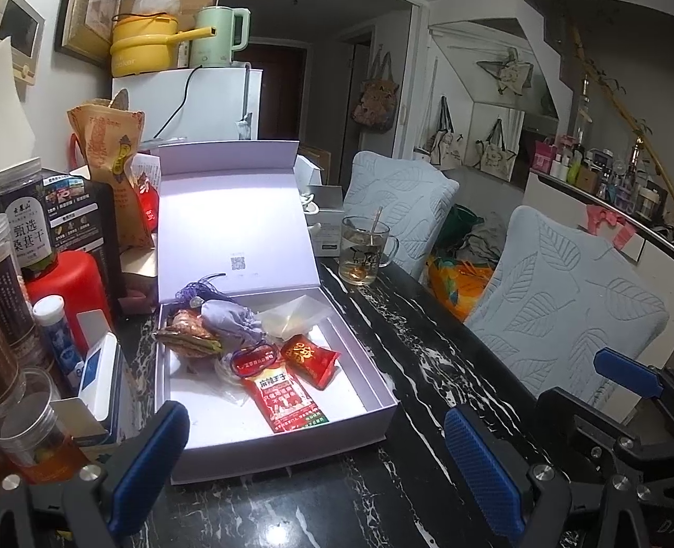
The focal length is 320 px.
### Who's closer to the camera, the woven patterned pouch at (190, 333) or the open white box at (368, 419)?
open white box

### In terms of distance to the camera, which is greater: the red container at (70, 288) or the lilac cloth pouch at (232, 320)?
lilac cloth pouch

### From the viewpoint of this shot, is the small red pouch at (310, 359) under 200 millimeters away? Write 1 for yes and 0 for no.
0

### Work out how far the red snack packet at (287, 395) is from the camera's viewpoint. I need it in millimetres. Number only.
318

